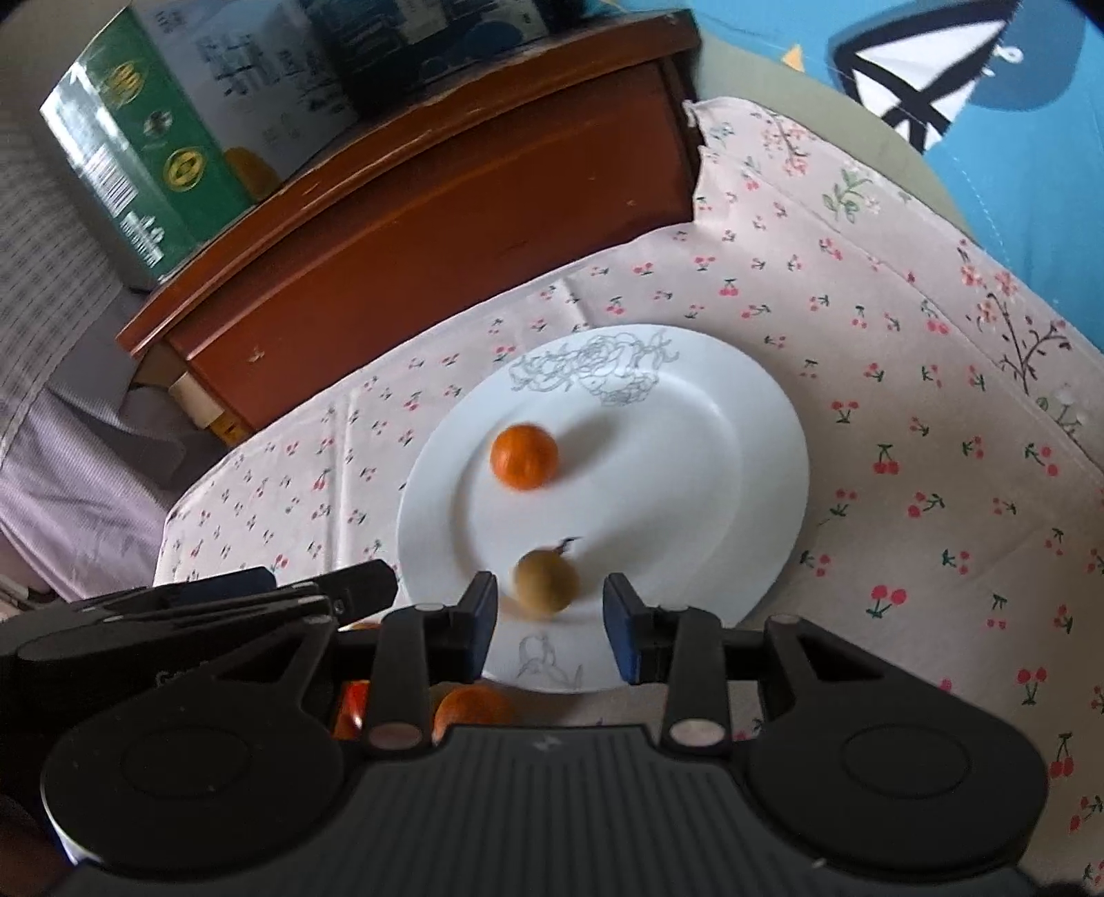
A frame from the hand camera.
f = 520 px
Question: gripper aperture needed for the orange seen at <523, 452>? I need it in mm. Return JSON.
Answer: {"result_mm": 33}

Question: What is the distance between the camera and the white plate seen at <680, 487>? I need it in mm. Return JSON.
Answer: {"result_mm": 229}

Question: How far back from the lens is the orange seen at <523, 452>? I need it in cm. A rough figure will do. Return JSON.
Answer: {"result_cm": 25}

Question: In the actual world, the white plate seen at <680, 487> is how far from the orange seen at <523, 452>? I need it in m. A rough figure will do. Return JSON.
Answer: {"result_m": 0.08}

